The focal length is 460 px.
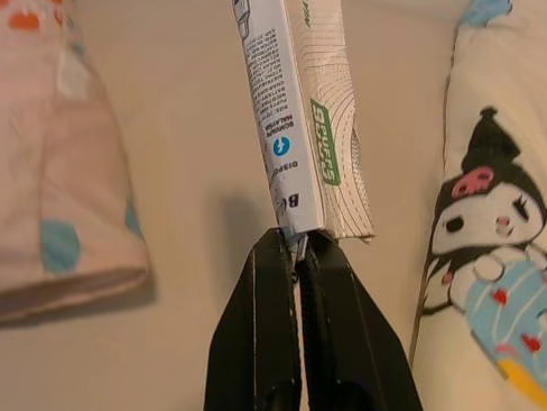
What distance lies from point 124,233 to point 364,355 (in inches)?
8.91

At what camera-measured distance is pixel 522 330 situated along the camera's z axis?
1.047ft

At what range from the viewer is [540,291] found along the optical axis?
342mm

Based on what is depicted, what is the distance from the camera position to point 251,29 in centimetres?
11.9

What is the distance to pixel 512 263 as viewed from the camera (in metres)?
0.350

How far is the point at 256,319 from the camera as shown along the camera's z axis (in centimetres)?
7.7

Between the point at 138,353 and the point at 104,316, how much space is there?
0.036 meters

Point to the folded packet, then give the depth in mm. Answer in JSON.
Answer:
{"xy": [297, 76], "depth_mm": 111}

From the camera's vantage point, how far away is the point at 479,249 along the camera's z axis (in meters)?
0.358

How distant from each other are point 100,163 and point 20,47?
10.0 centimetres

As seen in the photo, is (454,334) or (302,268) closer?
(302,268)

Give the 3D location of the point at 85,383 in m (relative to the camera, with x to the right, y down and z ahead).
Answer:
(-0.120, 0.113, 0.288)

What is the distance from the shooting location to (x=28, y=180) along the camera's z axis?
0.834 ft

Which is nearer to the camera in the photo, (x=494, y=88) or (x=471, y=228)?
(x=471, y=228)

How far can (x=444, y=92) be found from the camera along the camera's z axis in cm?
60.1

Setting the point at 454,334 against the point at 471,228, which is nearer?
the point at 454,334

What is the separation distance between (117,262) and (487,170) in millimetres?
341

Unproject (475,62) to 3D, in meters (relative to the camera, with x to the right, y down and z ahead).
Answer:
(0.269, -0.191, 0.600)
